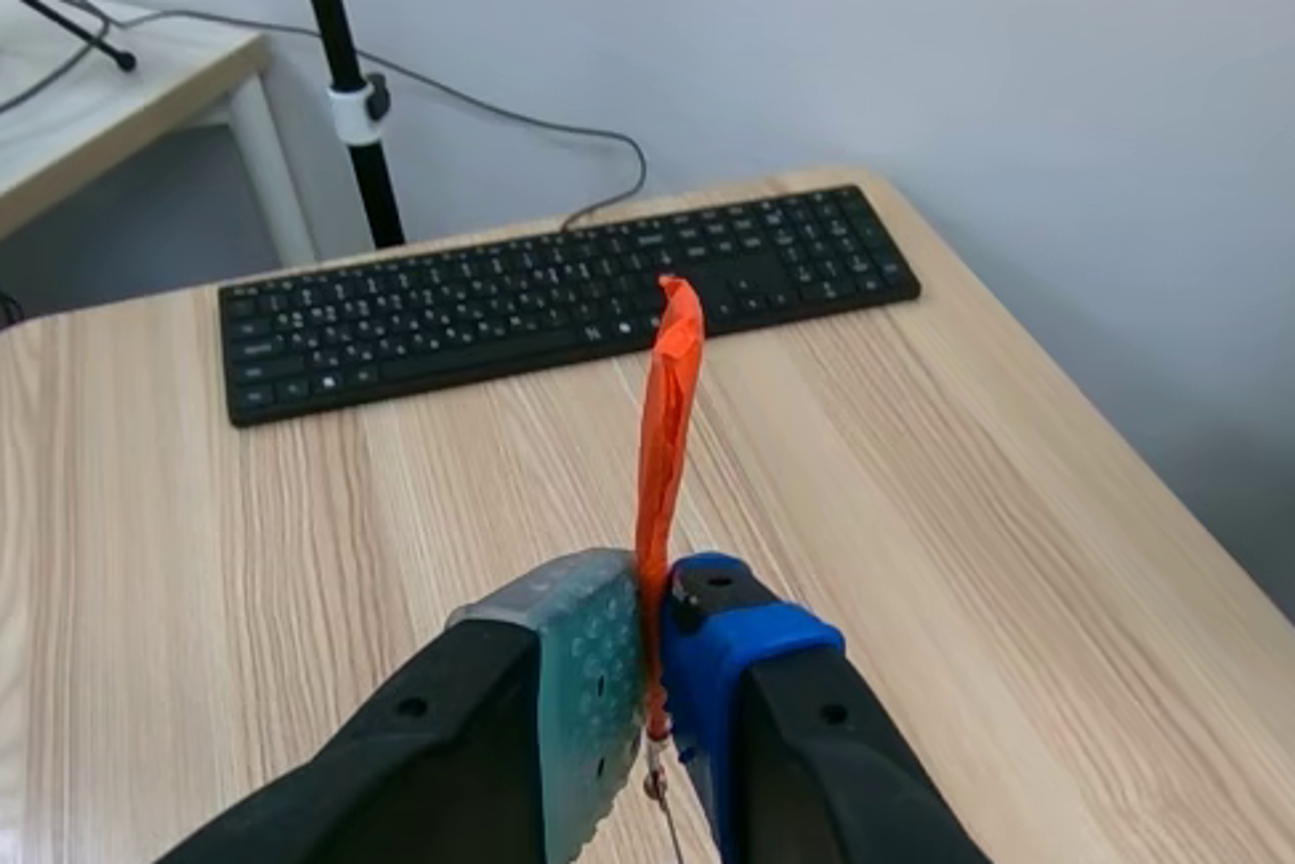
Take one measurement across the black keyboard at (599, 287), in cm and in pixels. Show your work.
Real size ≈ 41.7 cm
Edge pixels: (224, 359), (885, 233)
Size in the image = √((885 − 224)² + (359 − 233)²) = 673 px
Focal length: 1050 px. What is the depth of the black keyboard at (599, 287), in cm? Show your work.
Depth = focal length × real size / size in the image = 1050 × 41.7 / 673 = 65.1 cm
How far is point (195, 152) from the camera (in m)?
0.933
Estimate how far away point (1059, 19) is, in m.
0.655
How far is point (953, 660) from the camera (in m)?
0.492
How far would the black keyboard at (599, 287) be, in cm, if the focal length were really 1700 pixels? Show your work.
Depth = focal length × real size / size in the image = 1700 × 41.7 / 673 = 105.3 cm
